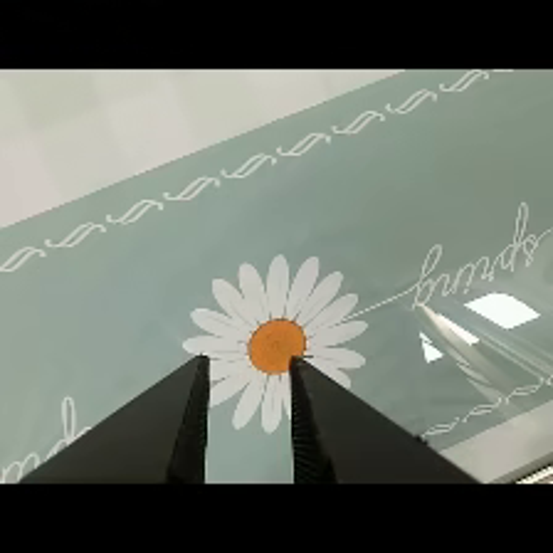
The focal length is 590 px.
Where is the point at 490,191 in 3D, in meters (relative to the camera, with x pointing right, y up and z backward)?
(0.147, 0.060, -0.374)

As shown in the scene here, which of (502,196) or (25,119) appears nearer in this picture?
(25,119)

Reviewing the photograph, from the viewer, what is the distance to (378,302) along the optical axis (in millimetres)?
379

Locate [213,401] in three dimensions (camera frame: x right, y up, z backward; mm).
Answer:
(-28, -72, -371)

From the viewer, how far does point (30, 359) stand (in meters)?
0.334

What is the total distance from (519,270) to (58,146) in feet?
0.983

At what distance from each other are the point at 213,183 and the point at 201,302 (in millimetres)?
70

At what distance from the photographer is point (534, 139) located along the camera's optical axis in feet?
1.220

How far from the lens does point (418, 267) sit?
37.8 cm

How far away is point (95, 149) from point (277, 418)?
201 mm

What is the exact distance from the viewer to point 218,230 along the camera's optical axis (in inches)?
13.33

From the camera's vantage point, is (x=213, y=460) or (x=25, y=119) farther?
(x=213, y=460)

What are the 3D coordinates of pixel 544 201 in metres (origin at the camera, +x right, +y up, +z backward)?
(0.187, 0.055, -0.386)

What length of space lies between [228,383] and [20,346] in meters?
0.123

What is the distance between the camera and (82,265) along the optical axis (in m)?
0.326

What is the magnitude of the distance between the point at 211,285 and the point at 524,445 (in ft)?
0.906

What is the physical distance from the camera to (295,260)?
356mm

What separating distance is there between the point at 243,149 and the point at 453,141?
0.130 m

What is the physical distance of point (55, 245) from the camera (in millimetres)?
319

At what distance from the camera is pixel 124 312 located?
33.9cm

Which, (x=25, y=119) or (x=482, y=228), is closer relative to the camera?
(x=25, y=119)
